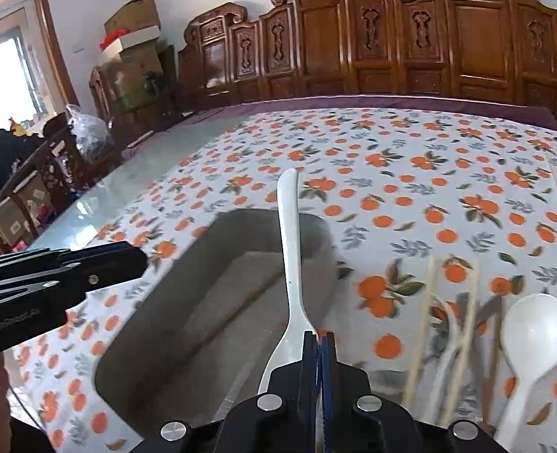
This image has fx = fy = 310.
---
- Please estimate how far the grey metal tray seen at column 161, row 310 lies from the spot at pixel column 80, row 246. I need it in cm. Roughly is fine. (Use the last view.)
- about 38 centimeters
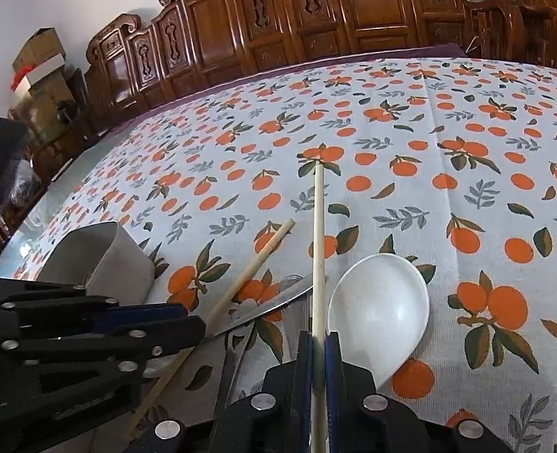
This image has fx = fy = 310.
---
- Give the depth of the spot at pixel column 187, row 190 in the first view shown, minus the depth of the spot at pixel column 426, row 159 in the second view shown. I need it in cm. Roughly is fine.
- 28 centimeters
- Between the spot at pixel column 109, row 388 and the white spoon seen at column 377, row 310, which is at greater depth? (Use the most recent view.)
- the white spoon seen at column 377, row 310
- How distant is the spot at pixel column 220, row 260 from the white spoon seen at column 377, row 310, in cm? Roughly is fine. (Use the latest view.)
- about 13 centimeters
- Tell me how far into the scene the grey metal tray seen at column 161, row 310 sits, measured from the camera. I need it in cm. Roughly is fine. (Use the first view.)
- about 24 centimeters
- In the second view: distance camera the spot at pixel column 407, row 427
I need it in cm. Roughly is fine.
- about 6 centimeters
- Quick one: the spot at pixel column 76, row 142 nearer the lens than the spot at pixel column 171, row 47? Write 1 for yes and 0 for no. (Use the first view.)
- 1
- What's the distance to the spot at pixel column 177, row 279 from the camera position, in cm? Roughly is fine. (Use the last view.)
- about 23 centimeters
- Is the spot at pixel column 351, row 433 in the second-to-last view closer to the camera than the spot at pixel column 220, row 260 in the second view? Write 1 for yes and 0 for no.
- 1
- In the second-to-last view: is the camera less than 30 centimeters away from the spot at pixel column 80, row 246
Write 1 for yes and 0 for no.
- 0
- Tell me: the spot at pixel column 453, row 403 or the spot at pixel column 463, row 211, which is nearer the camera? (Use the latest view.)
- the spot at pixel column 453, row 403
